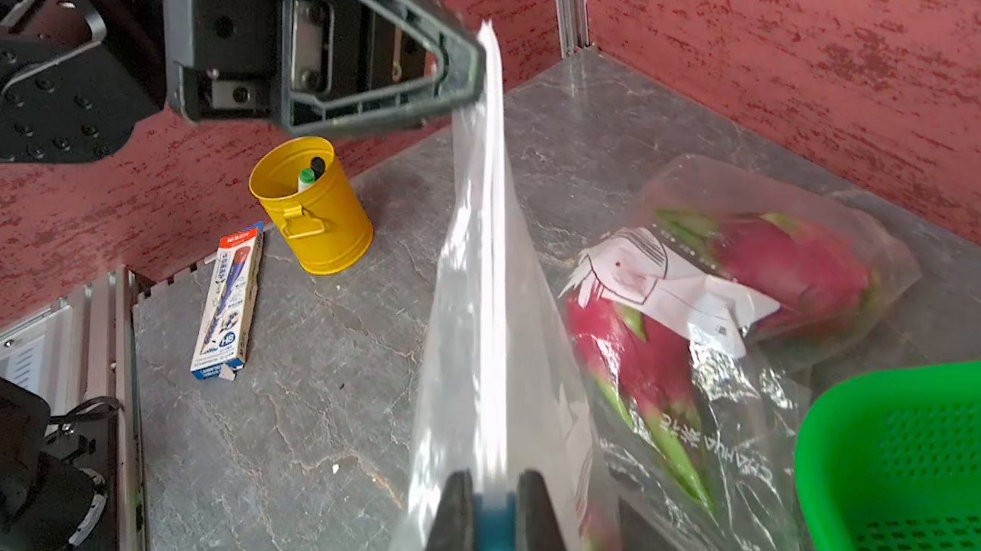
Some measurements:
Prompt: Need to know how long the yellow cup is before moving on. In centimeters, please.
Response: 14.8 cm

Prompt: Does a 20 cm opening suffice to grasp the yellow cup across its width? True or false?
Response: true

Prompt: Where along the depth axis is the white label at (x=631, y=270), counting from the camera? In centimeters, please.
Response: 38.9 cm

